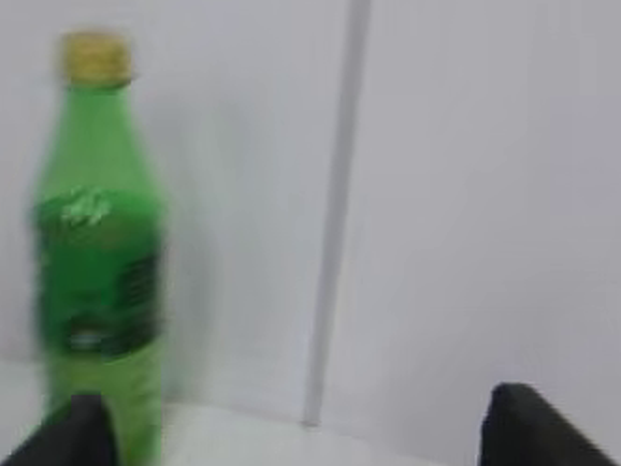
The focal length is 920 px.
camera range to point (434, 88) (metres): 0.395
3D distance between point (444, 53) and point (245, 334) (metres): 0.172
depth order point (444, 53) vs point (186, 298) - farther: point (186, 298)
